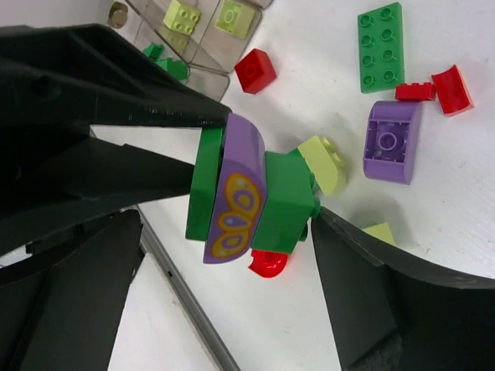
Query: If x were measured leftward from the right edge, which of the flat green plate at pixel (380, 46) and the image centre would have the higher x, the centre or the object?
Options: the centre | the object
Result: the centre
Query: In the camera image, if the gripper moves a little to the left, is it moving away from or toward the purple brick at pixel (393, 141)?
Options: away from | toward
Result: away from
